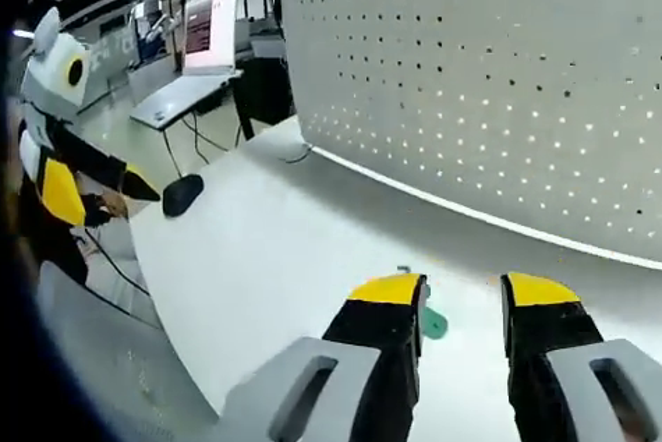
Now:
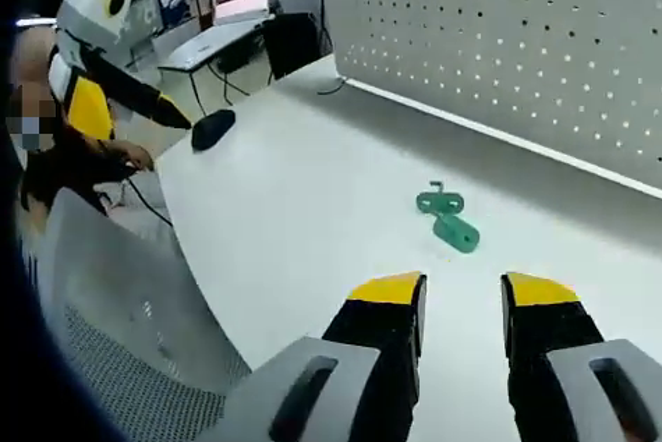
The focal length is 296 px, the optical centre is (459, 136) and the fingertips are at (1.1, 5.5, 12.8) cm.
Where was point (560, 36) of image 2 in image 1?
[527, 91]
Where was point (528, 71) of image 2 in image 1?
[494, 130]
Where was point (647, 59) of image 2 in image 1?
[621, 109]
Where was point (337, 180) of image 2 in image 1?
[306, 263]
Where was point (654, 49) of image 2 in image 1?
[628, 98]
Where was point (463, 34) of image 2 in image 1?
[428, 95]
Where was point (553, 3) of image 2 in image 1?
[519, 56]
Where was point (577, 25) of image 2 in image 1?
[545, 78]
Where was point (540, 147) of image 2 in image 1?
[506, 221]
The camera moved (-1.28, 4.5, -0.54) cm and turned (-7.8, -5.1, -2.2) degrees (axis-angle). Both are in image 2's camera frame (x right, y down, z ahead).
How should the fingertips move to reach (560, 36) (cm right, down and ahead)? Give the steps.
In image 1: (527, 91)
Lens distortion: too large to triangulate
Depth: about 26.8 cm
Right of the camera: about 10.0 cm
Down from the camera: about -9.8 cm
Offset = (right, down, depth) - fingertips = (10.0, -9.8, 26.8) - (1.1, 5.5, 12.8) = (8.9, -15.3, 14.0) cm
If I closed now, would that point be between the fingertips? no
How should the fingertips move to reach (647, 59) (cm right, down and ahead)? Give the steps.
In image 1: (621, 109)
Lens distortion: too large to triangulate
Depth: about 22.8 cm
Right of the camera: about 17.5 cm
Down from the camera: about -7.2 cm
Offset = (right, down, depth) - fingertips = (17.5, -7.2, 22.8) - (1.1, 5.5, 12.8) = (16.4, -12.7, 10.0) cm
If I closed now, would that point be between the fingertips? no
